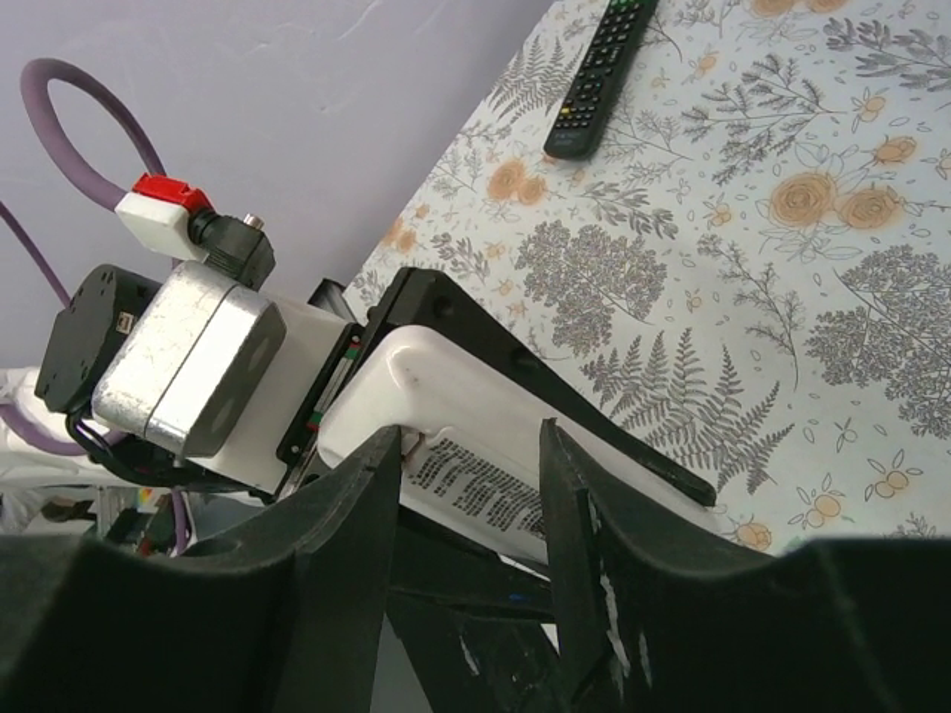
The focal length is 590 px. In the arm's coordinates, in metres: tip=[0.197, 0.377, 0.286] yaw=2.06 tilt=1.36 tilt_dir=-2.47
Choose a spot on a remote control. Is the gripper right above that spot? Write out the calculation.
Remote control: at (572, 140)
Spot straight below the gripper: (497, 447)
Gap right in the picture ≈ -0.090 m, ignoring height (the point only appears right of the landing spot because of the viewpoint)
Gap up in the picture ≈ 0.336 m
Picture right, in the arm's axes = (cos(yaw), sin(yaw)) = (cos(2.06), sin(2.06)) = (-0.470, 0.883)
Picture up, in the arm's axes = (-sin(yaw), cos(yaw)) = (-0.883, -0.470)
Move = gap right × picture right + gap up × picture up = -0.090 × (-0.470, 0.883) + 0.336 × (-0.883, -0.470) = (-0.254, -0.237) m
Goal = tip + move = (0.197, 0.377) + (-0.254, -0.237) = (-0.057, 0.140) m
Length of the move = √((-0.254)² + (-0.237)²) = 0.347 m
Lined up (within 0.02 m)? 0.347 ≥ 0.02, so no
